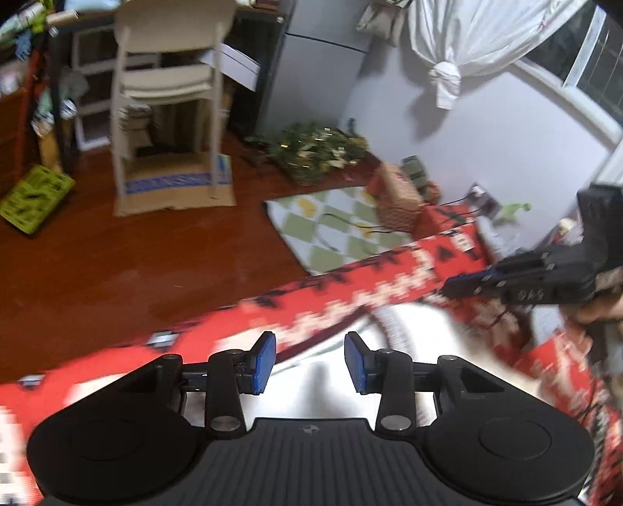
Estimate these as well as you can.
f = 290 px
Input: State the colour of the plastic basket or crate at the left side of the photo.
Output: The basket is bright lime green.
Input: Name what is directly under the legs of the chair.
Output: a flat piece of cardboard
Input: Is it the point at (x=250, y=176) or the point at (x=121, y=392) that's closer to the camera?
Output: the point at (x=121, y=392)
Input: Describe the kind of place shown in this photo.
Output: a cluttered room in a home
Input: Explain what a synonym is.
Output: A synonym is a word that means the same, or nearly the same, as another word.
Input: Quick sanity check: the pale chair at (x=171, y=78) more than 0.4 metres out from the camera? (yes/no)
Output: yes
